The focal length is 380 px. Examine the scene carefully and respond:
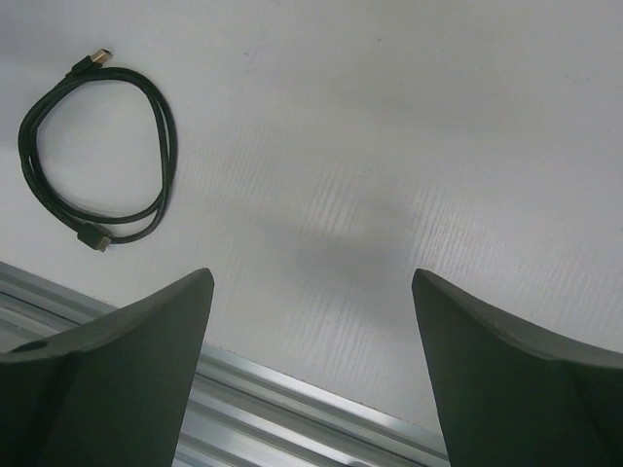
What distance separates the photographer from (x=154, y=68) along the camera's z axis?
0.974 ft

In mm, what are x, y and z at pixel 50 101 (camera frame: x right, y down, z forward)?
(-213, -111, 305)

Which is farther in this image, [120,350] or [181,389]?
[181,389]

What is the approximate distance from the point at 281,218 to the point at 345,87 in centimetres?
10.7

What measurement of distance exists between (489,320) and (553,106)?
0.750 feet

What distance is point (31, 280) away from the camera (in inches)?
12.85

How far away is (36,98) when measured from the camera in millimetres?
314

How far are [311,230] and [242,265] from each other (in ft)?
0.199

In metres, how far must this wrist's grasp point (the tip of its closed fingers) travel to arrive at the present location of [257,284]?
0.151

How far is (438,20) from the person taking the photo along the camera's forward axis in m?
0.263

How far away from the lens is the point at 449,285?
0.407 ft

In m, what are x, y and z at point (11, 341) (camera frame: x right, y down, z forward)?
(-0.264, 0.091, 0.330)

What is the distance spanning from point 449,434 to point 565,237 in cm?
20.5

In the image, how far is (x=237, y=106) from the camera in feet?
0.946

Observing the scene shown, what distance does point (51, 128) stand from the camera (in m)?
0.313

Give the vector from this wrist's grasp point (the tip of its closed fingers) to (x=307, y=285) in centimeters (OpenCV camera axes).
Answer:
(-0.3, 1.8, 13.8)

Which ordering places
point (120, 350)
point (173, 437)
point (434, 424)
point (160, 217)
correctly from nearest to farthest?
point (120, 350) < point (173, 437) < point (434, 424) < point (160, 217)

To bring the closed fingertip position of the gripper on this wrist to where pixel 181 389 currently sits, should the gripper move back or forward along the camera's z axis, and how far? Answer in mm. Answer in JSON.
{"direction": "back", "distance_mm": 31}

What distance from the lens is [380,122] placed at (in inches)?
10.74

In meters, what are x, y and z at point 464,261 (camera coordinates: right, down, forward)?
(0.108, 0.016, 0.268)

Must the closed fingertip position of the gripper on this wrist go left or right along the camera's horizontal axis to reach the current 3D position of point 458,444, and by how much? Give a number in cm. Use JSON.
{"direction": "right", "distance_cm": 4.2}

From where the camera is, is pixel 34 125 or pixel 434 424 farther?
pixel 34 125

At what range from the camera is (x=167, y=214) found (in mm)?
301

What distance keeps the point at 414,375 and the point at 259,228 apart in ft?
0.520

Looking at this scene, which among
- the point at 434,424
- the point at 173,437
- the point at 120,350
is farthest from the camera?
the point at 434,424

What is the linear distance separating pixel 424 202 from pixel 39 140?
0.318m

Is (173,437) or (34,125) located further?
(34,125)
